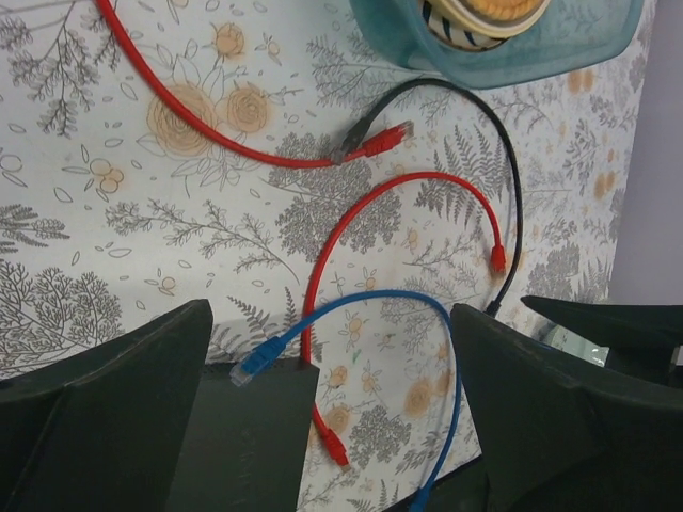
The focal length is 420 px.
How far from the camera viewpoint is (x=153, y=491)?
101mm

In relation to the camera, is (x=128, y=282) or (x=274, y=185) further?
(x=274, y=185)

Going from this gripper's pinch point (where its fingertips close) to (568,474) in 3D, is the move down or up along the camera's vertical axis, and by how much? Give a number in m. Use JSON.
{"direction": "down", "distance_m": 0.020}

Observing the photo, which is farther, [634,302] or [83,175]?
[634,302]

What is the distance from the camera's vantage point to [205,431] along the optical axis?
244 millimetres

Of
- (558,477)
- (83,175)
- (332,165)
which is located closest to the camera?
(558,477)

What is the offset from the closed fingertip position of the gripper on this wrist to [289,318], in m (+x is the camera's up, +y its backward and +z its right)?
(-0.024, -0.152, -0.030)

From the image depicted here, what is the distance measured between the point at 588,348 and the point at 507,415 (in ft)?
2.149

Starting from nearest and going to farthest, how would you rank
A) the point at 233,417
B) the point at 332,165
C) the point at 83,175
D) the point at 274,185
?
1. the point at 83,175
2. the point at 233,417
3. the point at 274,185
4. the point at 332,165

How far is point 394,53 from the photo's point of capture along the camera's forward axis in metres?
0.284

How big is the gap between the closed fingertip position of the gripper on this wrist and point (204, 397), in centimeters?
13.2

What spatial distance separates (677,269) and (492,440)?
76.3 centimetres

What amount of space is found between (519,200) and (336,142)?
0.254 metres

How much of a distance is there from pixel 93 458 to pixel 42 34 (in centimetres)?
20.1

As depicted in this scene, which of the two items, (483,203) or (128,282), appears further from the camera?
(483,203)

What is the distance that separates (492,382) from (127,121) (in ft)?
0.695

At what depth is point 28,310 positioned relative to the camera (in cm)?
20.3

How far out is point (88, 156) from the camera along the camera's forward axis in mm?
209

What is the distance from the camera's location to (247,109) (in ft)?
0.842

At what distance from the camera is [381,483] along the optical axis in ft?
1.306

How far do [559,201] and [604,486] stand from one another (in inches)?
21.54

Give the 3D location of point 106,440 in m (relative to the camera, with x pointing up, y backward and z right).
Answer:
(-0.035, -0.080, -0.044)

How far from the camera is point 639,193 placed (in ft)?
2.291

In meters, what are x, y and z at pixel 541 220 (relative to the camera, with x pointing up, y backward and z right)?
(0.049, -0.516, 0.258)

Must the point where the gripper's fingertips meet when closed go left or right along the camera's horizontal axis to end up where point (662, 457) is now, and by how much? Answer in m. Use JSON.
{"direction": "right", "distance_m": 0.045}

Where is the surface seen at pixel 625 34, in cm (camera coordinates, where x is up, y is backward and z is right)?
(21.7, -39.8, 28.1)

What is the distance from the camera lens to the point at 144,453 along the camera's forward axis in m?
0.097
